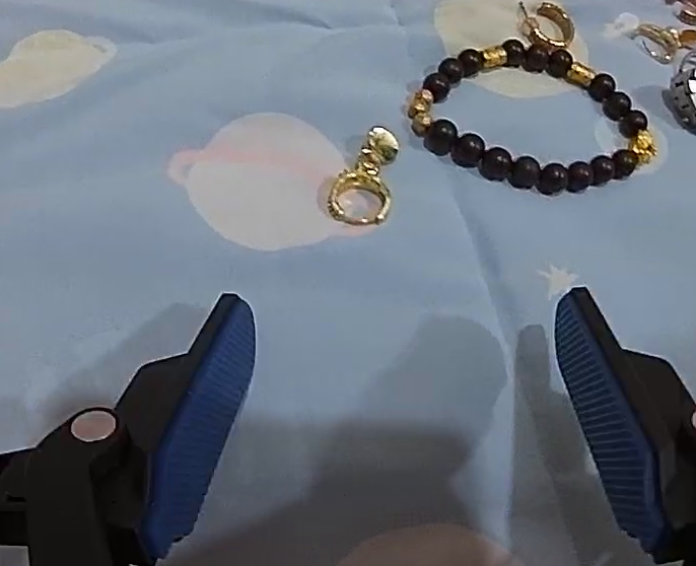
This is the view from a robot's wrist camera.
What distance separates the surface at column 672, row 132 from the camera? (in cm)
17.5 cm
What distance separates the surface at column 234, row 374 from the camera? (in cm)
11.4 cm
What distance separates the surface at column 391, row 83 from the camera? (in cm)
17.0 cm
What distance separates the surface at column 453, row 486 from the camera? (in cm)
12.6 cm
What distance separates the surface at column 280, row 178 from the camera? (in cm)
15.3 cm
